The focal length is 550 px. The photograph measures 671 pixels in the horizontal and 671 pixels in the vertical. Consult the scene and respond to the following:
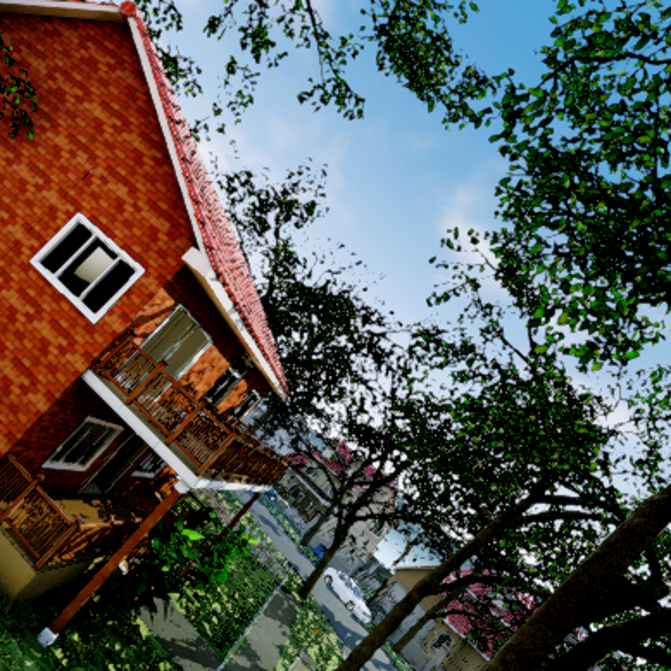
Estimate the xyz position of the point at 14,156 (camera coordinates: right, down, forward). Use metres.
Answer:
(-6.87, -3.81, 11.08)

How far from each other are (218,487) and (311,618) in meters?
18.3

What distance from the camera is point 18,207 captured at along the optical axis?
1073 cm

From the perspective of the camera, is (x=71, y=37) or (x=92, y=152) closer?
(x=92, y=152)

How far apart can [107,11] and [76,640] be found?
12.8 m

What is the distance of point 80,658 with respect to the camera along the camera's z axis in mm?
9185

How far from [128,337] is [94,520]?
541 centimetres

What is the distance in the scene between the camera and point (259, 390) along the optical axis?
2133 centimetres

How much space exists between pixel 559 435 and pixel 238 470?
653 centimetres

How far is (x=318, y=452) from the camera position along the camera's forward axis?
6197cm

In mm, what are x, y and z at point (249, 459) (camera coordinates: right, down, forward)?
(-2047, 2832, 12334)

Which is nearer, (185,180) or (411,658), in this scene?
(185,180)

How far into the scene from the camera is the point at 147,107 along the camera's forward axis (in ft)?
37.1

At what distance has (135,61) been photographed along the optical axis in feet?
38.3

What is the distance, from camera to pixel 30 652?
27.1ft

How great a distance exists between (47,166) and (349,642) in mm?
26962

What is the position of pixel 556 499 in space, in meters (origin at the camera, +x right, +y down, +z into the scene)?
(7.19, 5.51, 19.33)

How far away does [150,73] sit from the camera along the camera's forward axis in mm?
11204

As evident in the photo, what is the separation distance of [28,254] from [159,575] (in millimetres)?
7035

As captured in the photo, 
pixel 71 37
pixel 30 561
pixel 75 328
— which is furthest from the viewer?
pixel 71 37

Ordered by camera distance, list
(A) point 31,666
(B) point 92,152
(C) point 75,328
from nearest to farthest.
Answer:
(A) point 31,666
(C) point 75,328
(B) point 92,152

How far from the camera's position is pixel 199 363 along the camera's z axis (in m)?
14.3
